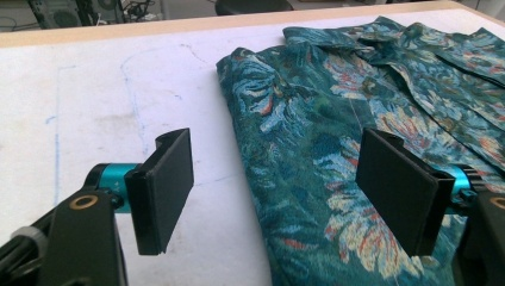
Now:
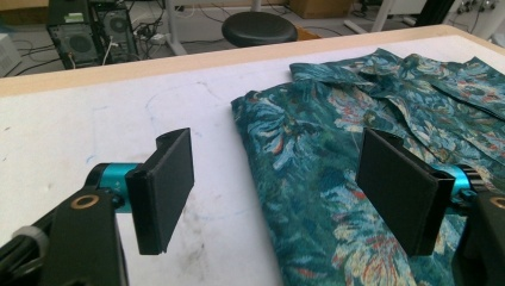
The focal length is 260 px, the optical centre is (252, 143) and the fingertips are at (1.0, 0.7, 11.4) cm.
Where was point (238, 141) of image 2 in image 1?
[222, 104]
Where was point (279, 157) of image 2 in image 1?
[267, 119]
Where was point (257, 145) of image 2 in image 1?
[243, 105]
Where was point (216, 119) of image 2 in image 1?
[199, 82]
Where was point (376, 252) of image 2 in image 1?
[375, 223]
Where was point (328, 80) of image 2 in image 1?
[324, 44]
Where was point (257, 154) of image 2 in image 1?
[242, 114]
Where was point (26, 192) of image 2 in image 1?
out of view
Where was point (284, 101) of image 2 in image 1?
[275, 64]
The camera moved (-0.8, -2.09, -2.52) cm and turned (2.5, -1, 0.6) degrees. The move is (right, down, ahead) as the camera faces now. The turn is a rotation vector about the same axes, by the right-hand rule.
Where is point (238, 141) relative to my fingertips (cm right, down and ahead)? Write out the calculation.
Same point in image 1: (222, 104)
Lens distortion: small
With the camera's turn undone = (222, 104) rotated by (-2.5, 1, -0.6) degrees = (226, 116)
Parallax in y = 116 - 141 = -25 px
Pixels from centre = 116 - 143 = -27 px
Depth = (focal length · move down - pixels from centre · move ahead) / parallax = (260 · (-2.09) - (-27) · (-2.52)) / (-25) = (-543.4 - 68.04) / (-25) = -611.44 / (-25) = 24.5 cm
Right of the camera = (x - centre x) · depth / focal length = (238 - 252) · 24.5 / 260 = -1.3 cm
Down from the camera = (y - centre y) · depth / focal length = (141 - 143) · 24.5 / 260 = -0.2 cm
Offset = (right, down, depth) - fingertips = (-1.3, -0.2, 24.5) - (1.0, 0.7, 11.4) = (-2.3, -0.9, 13.1) cm
Between the fingers? no
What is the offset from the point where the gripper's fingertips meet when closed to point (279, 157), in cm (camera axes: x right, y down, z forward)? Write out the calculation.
Same point in image 1: (267, 119)
Lens distortion: small
With the camera's turn undone = (267, 119) rotated by (-2.5, 1, -0.6) degrees = (271, 130)
Parallax in y = 130 - 157 = -27 px
Pixels from centre = 130 - 143 = -13 px
Depth = (focal length · move down - pixels from centre · move ahead) / parallax = (260 · (-2.09) - (-13) · (-2.52)) / (-27) = (-543.4 - 32.76) / (-27) = -576.16 / (-27) = 21.3 cm
Right of the camera = (x - centre x) · depth / focal length = (279 - 252) · 21.3 / 260 = 2.2 cm
Down from the camera = (y - centre y) · depth / focal length = (157 - 143) · 21.3 / 260 = 1.1 cm
Offset = (right, down, depth) - fingertips = (2.2, 1.1, 21.3) - (1.0, 0.7, 11.4) = (1.2, 0.4, 9.9) cm
Between the fingers? no
